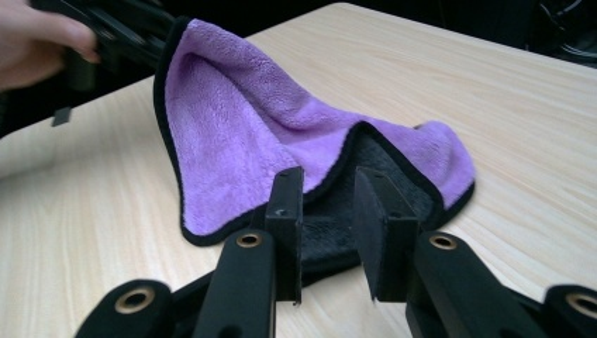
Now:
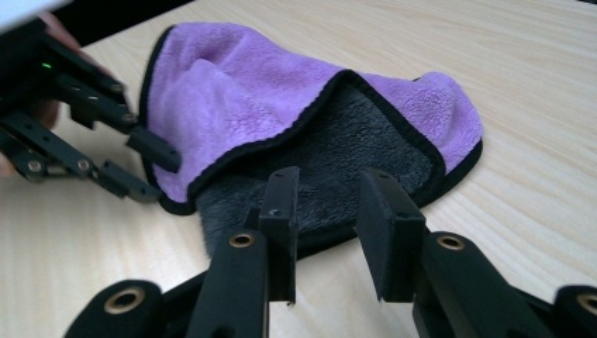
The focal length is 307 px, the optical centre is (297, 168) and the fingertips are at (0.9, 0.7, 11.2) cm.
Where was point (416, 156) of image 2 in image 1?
[419, 194]
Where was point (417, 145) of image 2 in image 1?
[420, 185]
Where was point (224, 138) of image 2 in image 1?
[262, 187]
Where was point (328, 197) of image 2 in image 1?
[346, 228]
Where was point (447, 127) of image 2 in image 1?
[445, 170]
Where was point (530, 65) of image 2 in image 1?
[516, 115]
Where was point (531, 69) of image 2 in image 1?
[518, 119]
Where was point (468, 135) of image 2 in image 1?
[462, 177]
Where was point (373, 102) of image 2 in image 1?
[382, 146]
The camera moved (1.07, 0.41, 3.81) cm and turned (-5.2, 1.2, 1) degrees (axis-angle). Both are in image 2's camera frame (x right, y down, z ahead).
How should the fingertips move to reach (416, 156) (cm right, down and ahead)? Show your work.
Match in image 1: (419, 194)
Lens distortion: small
With the camera's turn undone = (419, 194) rotated by (5.2, -1.2, -1) degrees = (411, 164)
Parallax in y = 164 - 156 = 8 px, too small to triangulate
Depth ~ 19.3 cm
Right of the camera = (x - centre x) * depth / focal length = (416 - 297) * 19.3 / 307 = 7.5 cm
Down from the camera = (y - centre y) * depth / focal length = (156 - 168) * 19.3 / 307 = -0.8 cm
Offset = (right, down, depth) - fingertips = (7.5, -0.8, 19.3) - (0.9, 0.7, 11.2) = (6.6, -1.5, 8.1) cm
Between the fingers? no
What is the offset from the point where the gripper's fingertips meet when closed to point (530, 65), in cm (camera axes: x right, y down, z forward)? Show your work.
Match in image 1: (516, 115)
Lens distortion: small
With the camera's turn undone = (516, 115) rotated by (5.2, -1.2, -1) degrees = (510, 83)
Parallax in x = 510 - 530 = -20 px
Pixels from centre = 510 - 297 = 213 px
Depth = (focal length * move right - pixels from centre * move ahead) / parallax = (307 * 1.07 - 213 * 3.81) / (-20) = (328.49 - 811.53) / (-20) = -483.04 / (-20) = 24.2 cm
Right of the camera ~ 18.5 cm
Down from the camera ~ -8.2 cm
Offset = (right, down, depth) - fingertips = (18.5, -8.2, 24.2) - (0.9, 0.7, 11.2) = (17.6, -8.9, 13.0) cm
Between the fingers? no
